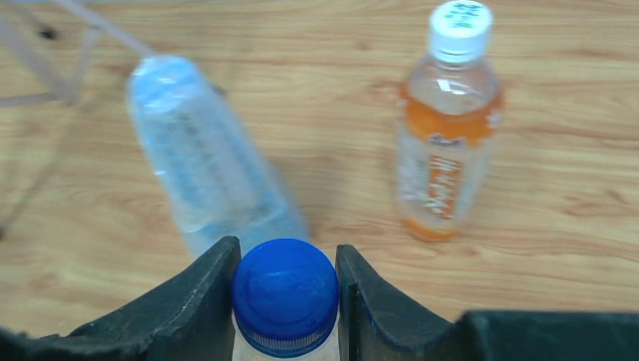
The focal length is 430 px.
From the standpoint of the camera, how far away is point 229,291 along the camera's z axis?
0.120 metres

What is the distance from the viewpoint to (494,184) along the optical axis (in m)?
0.421

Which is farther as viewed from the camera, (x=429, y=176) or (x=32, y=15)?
(x=32, y=15)

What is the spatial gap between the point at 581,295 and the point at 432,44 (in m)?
0.261

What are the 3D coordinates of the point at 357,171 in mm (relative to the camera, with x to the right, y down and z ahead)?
(39, -8, 449)

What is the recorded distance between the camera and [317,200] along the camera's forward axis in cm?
44.0

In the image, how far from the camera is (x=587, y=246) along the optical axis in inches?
14.93

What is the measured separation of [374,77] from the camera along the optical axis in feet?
1.660

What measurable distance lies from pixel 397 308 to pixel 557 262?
35.1 cm

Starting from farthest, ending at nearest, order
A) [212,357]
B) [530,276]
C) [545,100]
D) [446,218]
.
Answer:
1. [545,100]
2. [530,276]
3. [446,218]
4. [212,357]

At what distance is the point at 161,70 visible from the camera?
0.267 meters

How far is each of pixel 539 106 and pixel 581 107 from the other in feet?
0.130

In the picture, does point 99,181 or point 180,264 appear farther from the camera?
point 99,181

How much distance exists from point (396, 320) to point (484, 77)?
0.208m

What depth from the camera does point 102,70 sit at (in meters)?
0.585

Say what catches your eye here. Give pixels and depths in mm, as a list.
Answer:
- blue cap (286, 296): 116 mm
- white cap (459, 26): 227 mm
- orange bottle (446, 129): 262 mm

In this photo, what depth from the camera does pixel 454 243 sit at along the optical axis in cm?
39.8

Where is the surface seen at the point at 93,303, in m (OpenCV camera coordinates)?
(-0.228, 0.124, 0.420)
